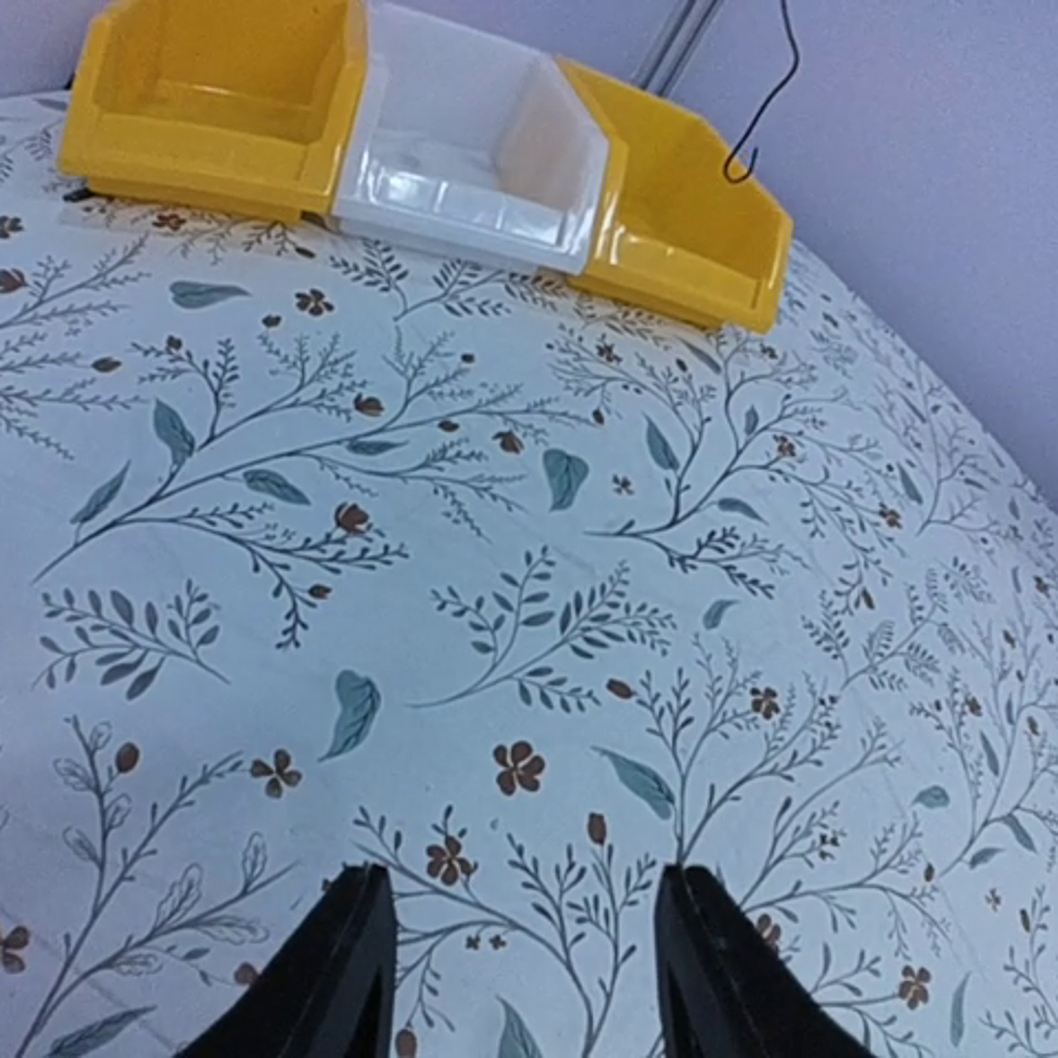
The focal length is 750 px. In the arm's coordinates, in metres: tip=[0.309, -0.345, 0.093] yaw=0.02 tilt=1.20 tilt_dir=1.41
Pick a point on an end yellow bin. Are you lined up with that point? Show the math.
End yellow bin: pixel (210, 104)
Spot straight below the gripper: (369, 961)
Gap right in the image ≈ -0.158 m
Gap up in the image ≈ 0.391 m
Image right, in the arm's axes = (cos(yaw), sin(yaw)) = (cos(0.02), sin(0.02)) = (1.000, 0.020)
Image up, in the arm's axes = (-sin(yaw), cos(yaw)) = (-0.020, 1.000)
Move = gap right · image right + gap up · image up = -0.158 · (1.000, 0.020) + 0.391 · (-0.020, 1.000) = (-0.166, 0.388) m
Target = tip + move = (0.309, -0.345) + (-0.166, 0.388) = (0.143, 0.043) m
Length of the move = √((-0.166)² + 0.388²) = 0.422 m
Lined up (within 0.02 m)? 0.422 ≥ 0.02, so no
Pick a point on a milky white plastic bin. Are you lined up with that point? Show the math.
Milky white plastic bin: pixel (474, 153)
Spot straight below the gripper: (369, 961)
Gap right in the image ≈ 0.003 m
Gap up in the image ≈ 0.441 m
Image right, in the arm's axes = (cos(yaw), sin(yaw)) = (cos(0.02), sin(0.02)) = (1.000, 0.020)
Image up, in the arm's axes = (-sin(yaw), cos(yaw)) = (-0.020, 1.000)
Move = gap right · image right + gap up · image up = 0.003 · (1.000, 0.020) + 0.441 · (-0.020, 1.000) = (-0.006, 0.441) m
Target = tip + move = (0.309, -0.345) + (-0.006, 0.441) = (0.303, 0.096) m
Length of the move = √((-0.006)² + 0.441²) = 0.441 m
Lined up (within 0.02 m)? 0.441 ≥ 0.02, so no
